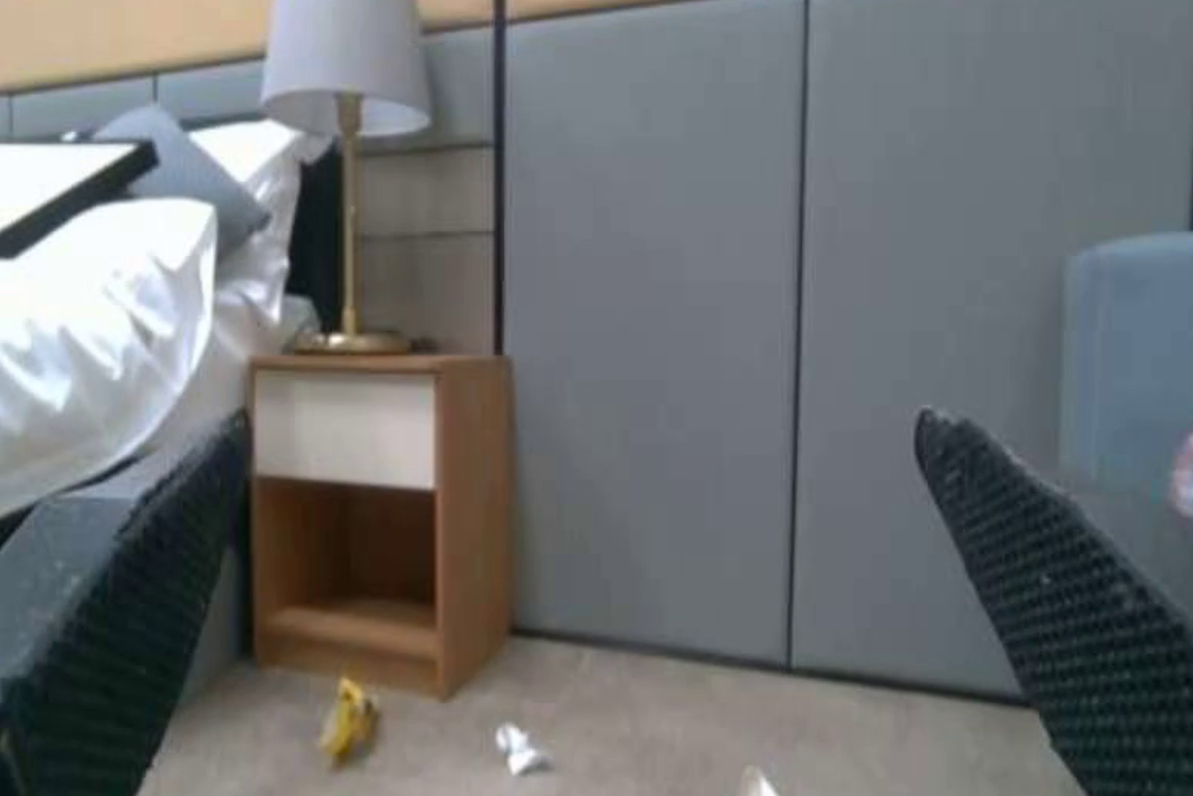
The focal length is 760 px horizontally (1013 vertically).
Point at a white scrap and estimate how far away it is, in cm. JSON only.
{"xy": [520, 747], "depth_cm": 112.9}
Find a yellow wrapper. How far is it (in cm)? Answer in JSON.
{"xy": [349, 719], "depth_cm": 114.7}
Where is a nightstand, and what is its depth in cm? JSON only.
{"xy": [377, 520], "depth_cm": 163.2}
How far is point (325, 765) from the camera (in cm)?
112.5
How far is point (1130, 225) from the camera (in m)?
1.172
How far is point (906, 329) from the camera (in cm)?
129.1
